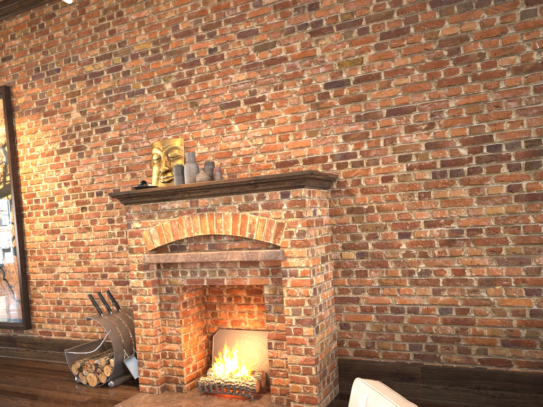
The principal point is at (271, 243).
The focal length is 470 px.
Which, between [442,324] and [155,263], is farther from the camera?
[155,263]

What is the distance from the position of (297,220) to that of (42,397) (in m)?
3.04

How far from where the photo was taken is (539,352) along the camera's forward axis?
11.3 ft

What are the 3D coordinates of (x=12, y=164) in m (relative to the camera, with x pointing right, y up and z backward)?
(-3.16, 0.97, -5.74)

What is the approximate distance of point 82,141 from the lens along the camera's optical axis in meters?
5.29

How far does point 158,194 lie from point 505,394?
10.6 ft

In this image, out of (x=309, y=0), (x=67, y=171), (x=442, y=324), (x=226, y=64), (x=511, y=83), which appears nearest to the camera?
(x=511, y=83)

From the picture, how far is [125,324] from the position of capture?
15.8 feet

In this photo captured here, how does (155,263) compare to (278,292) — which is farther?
(155,263)

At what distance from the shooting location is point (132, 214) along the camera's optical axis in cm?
434

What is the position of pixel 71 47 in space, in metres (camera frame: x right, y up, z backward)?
(-2.24, 2.19, -5.27)

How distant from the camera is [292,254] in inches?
144

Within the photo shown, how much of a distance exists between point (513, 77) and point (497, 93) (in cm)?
14

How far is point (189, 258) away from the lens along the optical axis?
4.04 m

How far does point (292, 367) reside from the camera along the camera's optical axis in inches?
147

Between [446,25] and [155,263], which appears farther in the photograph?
[155,263]

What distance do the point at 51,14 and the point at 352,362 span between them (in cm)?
504

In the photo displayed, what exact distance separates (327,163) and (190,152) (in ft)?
4.29

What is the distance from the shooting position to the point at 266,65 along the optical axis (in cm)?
425

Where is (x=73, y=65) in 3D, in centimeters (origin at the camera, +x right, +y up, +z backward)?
(-221, 200, -527)

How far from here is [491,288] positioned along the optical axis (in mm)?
3563

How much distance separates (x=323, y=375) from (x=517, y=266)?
5.54ft

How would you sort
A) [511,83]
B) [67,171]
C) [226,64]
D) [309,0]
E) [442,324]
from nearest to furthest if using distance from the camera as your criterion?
[511,83] < [442,324] < [309,0] < [226,64] < [67,171]
